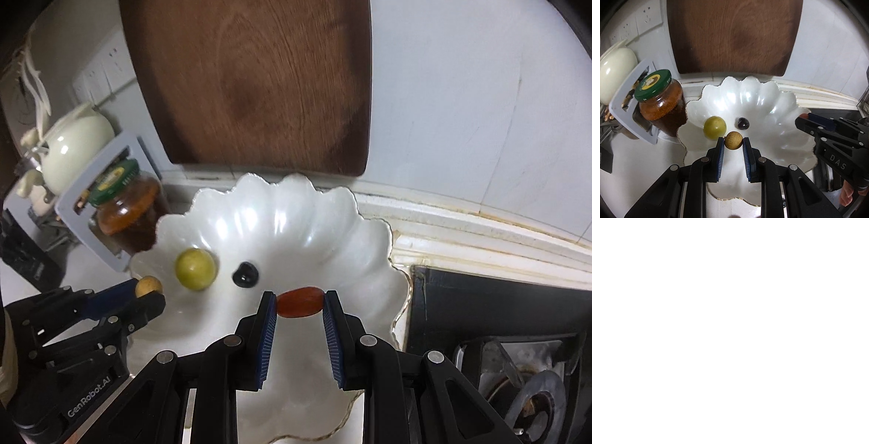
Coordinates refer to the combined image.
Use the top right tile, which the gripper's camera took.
1. Can you tell how far the dark wooden cutting board at (734, 37) is from the camera? No need to be exact. Tell me briefly.
Depth: 16 cm.
2. What's the depth to the round tan longan at (733, 140)? No need to be exact. Tell me briefly.
About 11 cm from the camera.
3. How far does the camera sit from the white scalloped bowl at (768, 104)? No need to be exact. Tell me briefly.
Maybe 27 cm.
4. Find the distance between the round tan longan at (733, 140) and the dark cherry at (743, 123). No need to be exact. Tell me briefly.
Around 11 cm, point to point.
